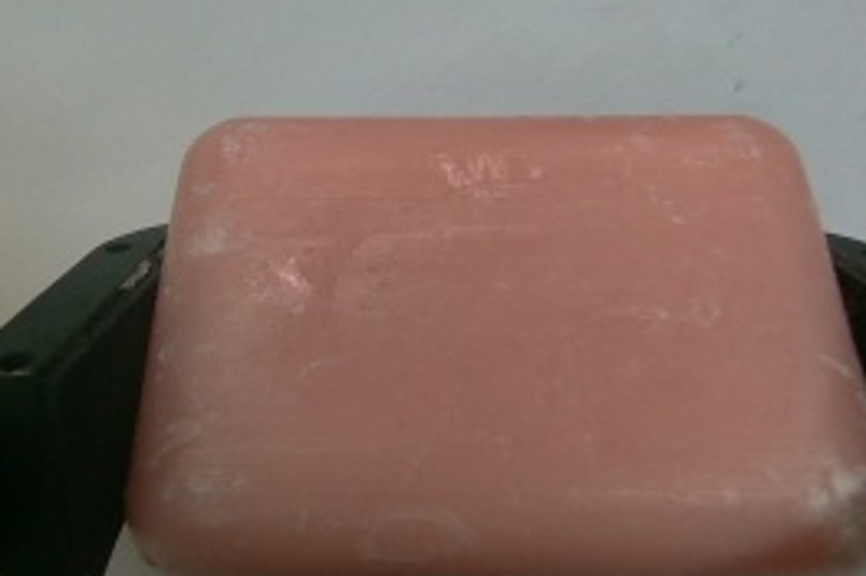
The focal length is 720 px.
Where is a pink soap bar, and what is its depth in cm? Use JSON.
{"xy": [505, 373], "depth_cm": 7.0}
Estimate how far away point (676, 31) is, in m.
0.142
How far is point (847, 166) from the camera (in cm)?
12.7
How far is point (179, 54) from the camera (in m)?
0.142
